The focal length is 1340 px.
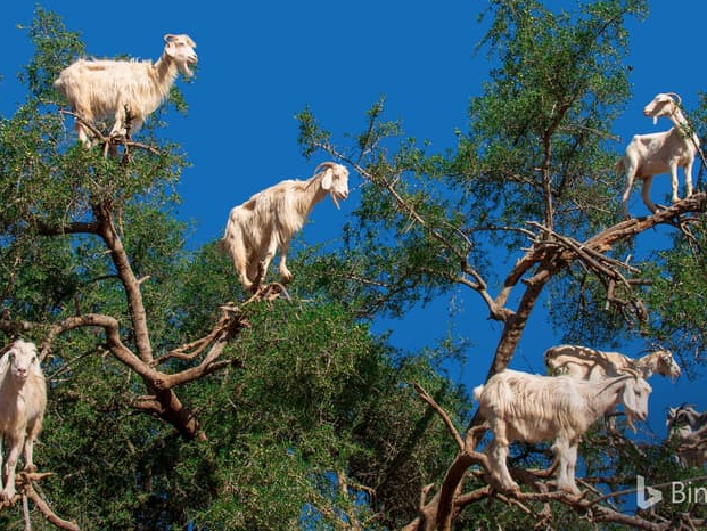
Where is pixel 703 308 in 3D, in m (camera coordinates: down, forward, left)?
(0.39, 12.28, -3.20)

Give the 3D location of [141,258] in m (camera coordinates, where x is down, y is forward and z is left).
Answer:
(-0.10, 17.76, 2.80)

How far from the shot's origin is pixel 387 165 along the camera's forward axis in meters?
14.4

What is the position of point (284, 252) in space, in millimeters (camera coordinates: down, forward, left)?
(-135, 13828, 716)

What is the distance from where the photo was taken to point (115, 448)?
15382mm

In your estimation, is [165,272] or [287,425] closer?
[287,425]

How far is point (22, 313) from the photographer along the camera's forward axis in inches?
610

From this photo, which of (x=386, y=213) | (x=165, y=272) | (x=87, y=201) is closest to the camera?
(x=87, y=201)

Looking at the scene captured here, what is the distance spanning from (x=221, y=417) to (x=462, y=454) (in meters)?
2.99

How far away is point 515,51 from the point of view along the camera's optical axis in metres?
15.4

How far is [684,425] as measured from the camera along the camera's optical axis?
43.0ft

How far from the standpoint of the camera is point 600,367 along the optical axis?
1251 cm

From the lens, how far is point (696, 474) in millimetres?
12155

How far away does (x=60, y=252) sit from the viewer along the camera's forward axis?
640 inches

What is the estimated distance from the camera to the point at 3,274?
44.6 feet

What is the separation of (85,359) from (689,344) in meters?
6.16

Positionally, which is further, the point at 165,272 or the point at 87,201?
the point at 165,272

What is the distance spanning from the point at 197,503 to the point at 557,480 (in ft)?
16.9

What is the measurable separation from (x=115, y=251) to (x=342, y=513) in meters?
3.37

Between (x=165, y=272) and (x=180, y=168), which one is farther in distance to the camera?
(x=165, y=272)

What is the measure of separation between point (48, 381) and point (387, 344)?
4152mm

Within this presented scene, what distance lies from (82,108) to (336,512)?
16.4ft

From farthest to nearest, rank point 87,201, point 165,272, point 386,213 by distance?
point 165,272 → point 386,213 → point 87,201
